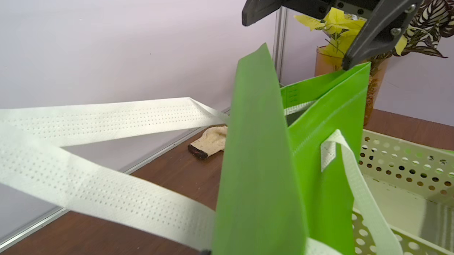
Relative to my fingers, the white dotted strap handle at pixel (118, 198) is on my left.
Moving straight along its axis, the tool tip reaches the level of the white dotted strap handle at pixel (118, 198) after 2 cm.
